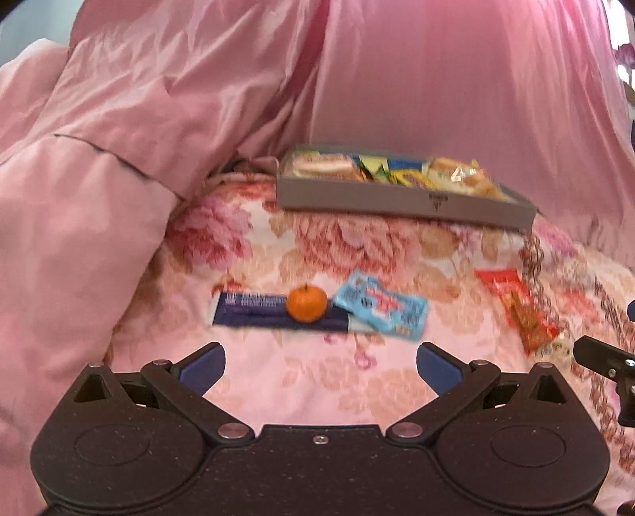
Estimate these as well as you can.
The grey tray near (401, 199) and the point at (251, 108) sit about 27.1 cm from each other.
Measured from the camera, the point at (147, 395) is 7.7 cm away.
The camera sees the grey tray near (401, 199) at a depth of 31.5 cm.
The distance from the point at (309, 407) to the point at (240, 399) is 5.2 cm.
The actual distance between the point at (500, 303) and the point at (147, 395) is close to 35.8 cm.
